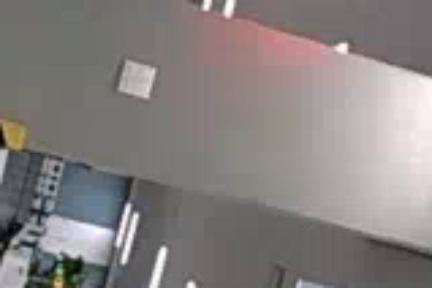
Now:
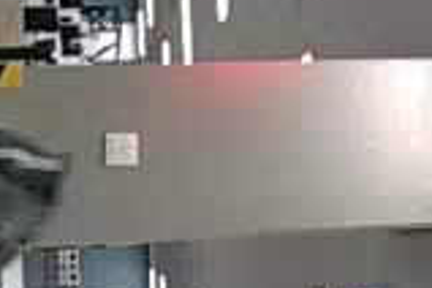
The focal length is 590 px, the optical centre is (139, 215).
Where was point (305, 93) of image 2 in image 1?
[331, 81]
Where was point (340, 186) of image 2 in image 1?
[332, 180]
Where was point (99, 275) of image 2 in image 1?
[76, 194]
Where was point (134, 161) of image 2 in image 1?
[146, 95]
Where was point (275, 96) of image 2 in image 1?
[301, 75]
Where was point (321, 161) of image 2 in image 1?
[323, 152]
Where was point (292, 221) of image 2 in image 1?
[276, 199]
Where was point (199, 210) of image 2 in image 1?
[193, 162]
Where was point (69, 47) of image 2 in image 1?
out of view
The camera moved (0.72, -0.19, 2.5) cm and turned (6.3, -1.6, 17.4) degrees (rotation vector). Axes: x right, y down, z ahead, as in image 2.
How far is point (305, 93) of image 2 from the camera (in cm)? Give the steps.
In image 1: (331, 81)
Lens distortion: small
With the camera's turn undone = (331, 81) rotated by (-6.3, 1.6, -17.4) degrees = (306, 93)
Shift in x = 306 − 305 = 1 px, too small to triangulate
Depth by eye ≈ 234.1 cm
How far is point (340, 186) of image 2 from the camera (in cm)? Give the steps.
In image 1: (332, 180)
Lens distortion: small
With the camera's turn undone = (332, 180) rotated by (-6.3, 1.6, -17.4) degrees = (339, 185)
Shift in x = 339 − 340 = -1 px, too small to triangulate
Depth by eye ≈ 232.8 cm
